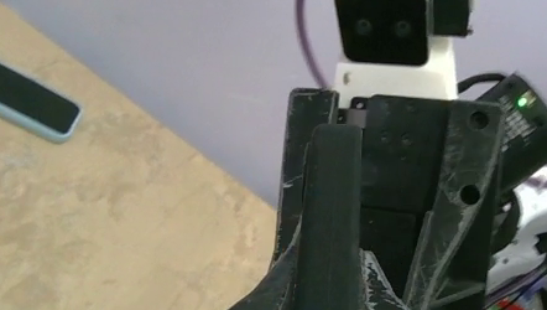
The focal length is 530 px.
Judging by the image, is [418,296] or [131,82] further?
[131,82]

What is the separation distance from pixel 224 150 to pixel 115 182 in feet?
0.66

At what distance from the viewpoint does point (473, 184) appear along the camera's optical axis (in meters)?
0.20

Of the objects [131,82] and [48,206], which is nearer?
[48,206]

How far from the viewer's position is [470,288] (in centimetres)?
20.3

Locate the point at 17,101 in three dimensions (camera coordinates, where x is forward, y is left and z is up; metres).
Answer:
(0.661, 0.287, 0.061)

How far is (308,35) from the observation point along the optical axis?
2.386 ft

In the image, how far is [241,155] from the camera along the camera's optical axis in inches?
32.82

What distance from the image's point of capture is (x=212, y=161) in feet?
2.71

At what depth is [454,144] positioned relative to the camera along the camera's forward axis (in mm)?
206

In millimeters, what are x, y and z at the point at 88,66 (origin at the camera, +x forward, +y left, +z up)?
(826, 263, 128)

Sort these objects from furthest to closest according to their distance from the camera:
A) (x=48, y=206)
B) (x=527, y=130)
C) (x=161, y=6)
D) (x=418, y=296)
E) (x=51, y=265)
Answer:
(x=161, y=6) > (x=48, y=206) > (x=51, y=265) > (x=527, y=130) > (x=418, y=296)

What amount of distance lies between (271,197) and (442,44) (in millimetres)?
622

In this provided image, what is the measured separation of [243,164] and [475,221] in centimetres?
64.4

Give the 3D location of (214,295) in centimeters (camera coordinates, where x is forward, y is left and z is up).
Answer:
(64.7, 6.7, -16.8)

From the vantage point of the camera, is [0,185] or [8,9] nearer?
[0,185]

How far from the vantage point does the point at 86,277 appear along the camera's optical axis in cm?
56.7

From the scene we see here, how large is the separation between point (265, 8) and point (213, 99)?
0.16 meters

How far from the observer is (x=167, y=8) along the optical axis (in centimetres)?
76.0

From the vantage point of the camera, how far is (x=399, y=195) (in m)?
0.23

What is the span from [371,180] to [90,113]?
22.79 inches

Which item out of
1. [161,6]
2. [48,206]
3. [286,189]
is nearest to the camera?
[286,189]

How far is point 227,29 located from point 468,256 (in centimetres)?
60.0
